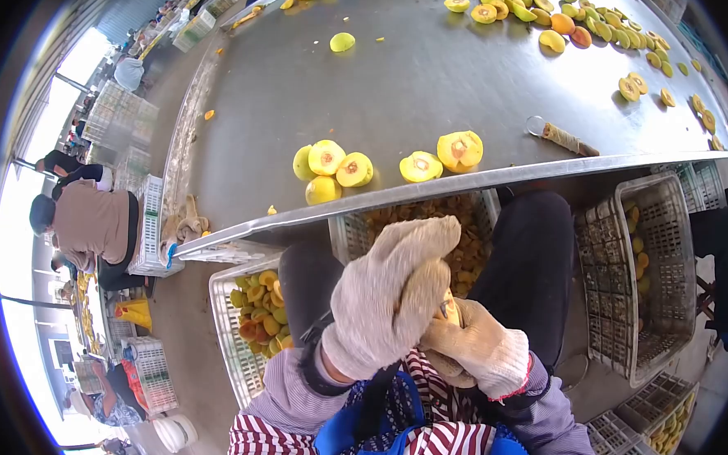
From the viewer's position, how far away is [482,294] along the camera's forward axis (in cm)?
32.3

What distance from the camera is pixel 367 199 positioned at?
0.350 meters

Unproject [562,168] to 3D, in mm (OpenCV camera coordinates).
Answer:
(278, -87, 268)

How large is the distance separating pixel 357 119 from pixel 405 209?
0.368m

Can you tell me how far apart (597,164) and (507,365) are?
322 millimetres

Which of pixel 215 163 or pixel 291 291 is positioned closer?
pixel 291 291

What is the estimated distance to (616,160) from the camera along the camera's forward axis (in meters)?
0.234

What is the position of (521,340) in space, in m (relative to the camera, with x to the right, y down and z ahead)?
(0.146, 0.106, 0.186)

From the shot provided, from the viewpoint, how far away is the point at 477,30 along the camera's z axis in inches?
15.57

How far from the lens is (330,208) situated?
369 mm

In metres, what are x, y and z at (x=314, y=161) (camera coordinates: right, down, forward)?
(-0.082, -0.109, 0.402)

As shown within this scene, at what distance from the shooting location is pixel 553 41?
0.310m

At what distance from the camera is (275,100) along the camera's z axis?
53.3 centimetres

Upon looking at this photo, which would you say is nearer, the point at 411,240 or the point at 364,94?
the point at 411,240

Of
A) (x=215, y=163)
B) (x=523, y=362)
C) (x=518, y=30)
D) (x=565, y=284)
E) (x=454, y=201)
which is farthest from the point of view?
(x=454, y=201)

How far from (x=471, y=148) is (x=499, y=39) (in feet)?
1.098

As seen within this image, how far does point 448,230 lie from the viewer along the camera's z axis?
0.178m

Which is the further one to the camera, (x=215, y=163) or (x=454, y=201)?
(x=454, y=201)

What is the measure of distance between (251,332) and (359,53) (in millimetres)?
810

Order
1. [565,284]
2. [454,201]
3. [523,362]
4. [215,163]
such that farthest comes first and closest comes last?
1. [454,201]
2. [215,163]
3. [565,284]
4. [523,362]

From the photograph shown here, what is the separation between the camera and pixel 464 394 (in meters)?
0.247

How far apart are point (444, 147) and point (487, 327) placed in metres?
0.258

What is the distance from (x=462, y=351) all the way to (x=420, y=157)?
275 millimetres
